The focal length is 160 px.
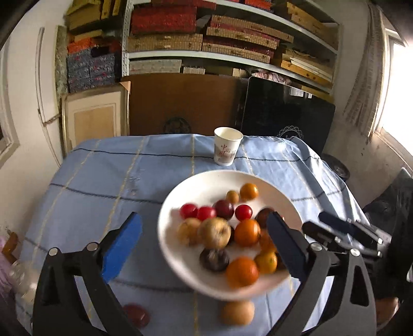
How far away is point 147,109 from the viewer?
3.546ft

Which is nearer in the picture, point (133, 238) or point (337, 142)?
point (133, 238)

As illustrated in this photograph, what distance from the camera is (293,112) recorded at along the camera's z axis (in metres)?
1.100

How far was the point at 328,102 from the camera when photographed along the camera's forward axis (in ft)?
3.369

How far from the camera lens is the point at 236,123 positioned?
1.239m

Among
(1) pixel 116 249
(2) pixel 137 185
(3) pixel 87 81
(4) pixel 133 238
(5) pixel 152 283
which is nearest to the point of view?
(1) pixel 116 249

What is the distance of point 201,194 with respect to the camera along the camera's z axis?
314 mm

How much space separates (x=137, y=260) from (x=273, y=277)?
0.211 meters

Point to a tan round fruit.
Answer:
(237,312)

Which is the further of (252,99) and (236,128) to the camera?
(236,128)

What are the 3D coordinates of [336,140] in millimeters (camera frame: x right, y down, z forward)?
(1341, -303, 1160)

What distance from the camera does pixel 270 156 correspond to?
48.2 centimetres

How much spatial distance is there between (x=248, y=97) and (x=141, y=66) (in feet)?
2.723

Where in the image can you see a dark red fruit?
(136, 315)

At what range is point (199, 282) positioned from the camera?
17.3 cm

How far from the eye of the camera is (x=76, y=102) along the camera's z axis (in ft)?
2.864

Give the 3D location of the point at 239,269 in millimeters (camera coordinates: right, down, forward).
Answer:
(44, 123, 167)

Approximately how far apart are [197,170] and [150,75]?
957mm

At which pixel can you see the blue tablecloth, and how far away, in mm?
[108,181], 325 mm

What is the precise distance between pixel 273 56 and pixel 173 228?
4.716 feet
